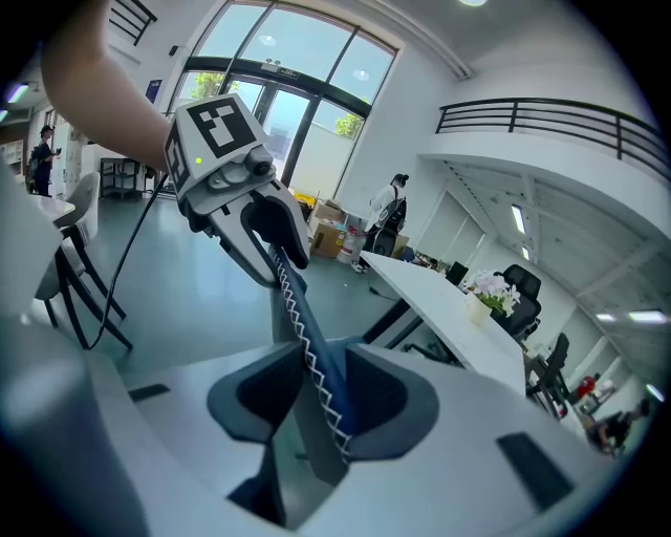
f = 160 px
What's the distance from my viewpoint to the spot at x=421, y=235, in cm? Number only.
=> 336.9
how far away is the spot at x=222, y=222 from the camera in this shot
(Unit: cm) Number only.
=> 12.9
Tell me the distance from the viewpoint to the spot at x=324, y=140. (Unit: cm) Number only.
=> 231.8
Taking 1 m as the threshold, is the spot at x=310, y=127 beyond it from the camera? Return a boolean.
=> true
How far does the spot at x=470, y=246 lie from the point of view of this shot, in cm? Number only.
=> 399.6
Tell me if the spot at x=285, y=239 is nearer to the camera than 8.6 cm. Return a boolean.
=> false
